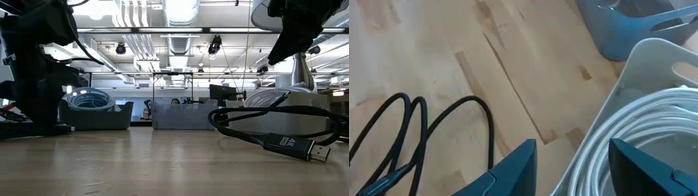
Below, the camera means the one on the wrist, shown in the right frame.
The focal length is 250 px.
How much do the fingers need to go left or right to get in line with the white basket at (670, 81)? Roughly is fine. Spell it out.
Ten centimetres right.

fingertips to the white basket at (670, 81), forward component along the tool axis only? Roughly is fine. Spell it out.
Fourteen centimetres.

